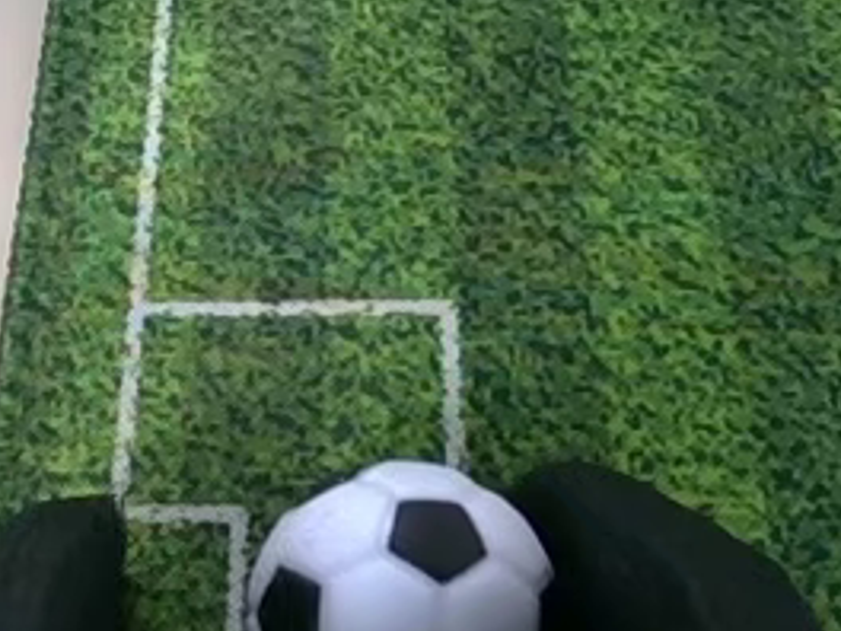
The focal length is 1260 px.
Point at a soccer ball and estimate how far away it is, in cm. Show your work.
Position in the image: (402, 619)
Edge pixels: (246, 611), (538, 627)
Size in pixels = sqrt((538 - 246)**2 + (627 - 611)**2) = 292 px
True size ~ 2.0 cm
Distance = focal length * true size / size in pixels = 1260 * 2.0 / 292 = 8.6 cm
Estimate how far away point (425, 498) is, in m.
0.087
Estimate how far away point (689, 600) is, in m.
0.074
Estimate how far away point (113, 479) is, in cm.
11.1
